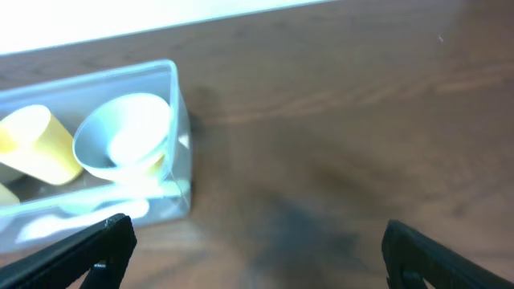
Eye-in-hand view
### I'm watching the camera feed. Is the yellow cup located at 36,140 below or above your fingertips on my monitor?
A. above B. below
A. above

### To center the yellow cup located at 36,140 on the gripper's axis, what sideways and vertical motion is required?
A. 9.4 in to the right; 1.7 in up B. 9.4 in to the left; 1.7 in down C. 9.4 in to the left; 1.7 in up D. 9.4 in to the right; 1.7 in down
B. 9.4 in to the left; 1.7 in down

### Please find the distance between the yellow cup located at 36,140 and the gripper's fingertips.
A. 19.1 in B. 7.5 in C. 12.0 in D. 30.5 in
C. 12.0 in

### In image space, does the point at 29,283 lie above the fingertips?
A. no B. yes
A. no

